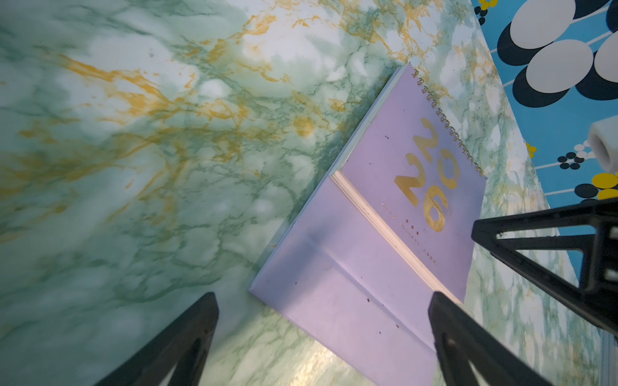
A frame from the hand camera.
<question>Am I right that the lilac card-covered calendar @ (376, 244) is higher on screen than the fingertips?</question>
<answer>yes</answer>
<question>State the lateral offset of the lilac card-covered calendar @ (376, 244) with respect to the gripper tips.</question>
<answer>0.042 m to the right</answer>
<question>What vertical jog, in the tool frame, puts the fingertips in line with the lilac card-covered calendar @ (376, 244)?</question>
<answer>0.021 m down</answer>
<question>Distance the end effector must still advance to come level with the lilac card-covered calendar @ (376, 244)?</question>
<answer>~0.059 m</answer>
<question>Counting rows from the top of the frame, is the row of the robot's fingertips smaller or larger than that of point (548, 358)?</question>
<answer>smaller</answer>
